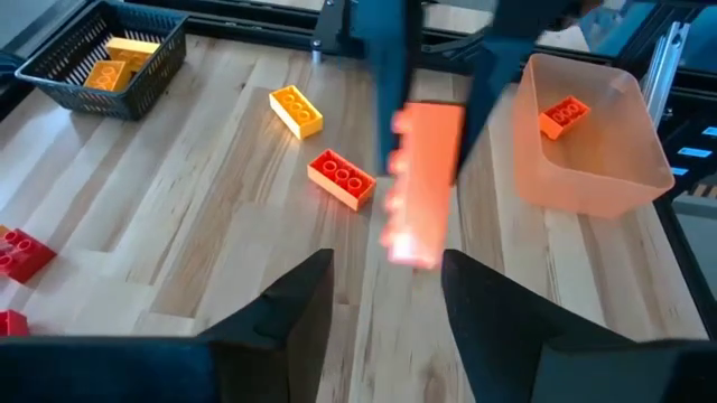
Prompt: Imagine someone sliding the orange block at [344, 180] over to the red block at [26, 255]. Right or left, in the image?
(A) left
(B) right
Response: (A) left

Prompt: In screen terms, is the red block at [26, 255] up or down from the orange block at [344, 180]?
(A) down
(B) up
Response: (A) down

